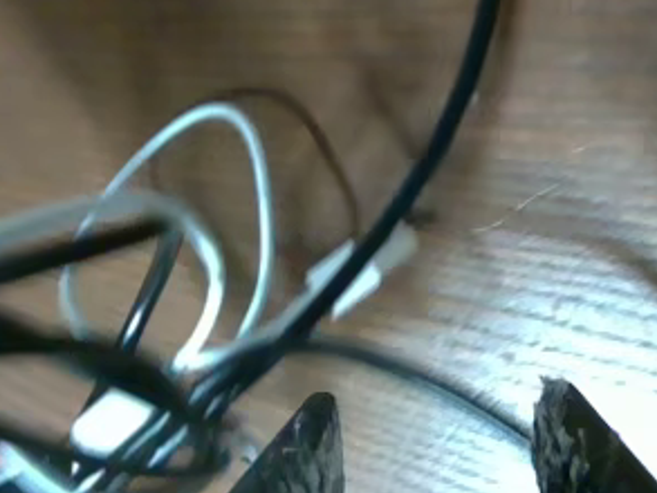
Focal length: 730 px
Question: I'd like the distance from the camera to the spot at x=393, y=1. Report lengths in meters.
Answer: 0.17 meters

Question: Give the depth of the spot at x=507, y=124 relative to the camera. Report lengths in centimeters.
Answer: 16 centimeters

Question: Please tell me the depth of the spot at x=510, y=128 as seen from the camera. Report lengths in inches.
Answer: 6 inches

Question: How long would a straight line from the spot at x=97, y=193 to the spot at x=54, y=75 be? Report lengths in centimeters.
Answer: 4 centimeters

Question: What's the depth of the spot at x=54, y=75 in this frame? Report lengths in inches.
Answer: 10 inches

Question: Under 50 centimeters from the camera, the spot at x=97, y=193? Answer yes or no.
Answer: Yes

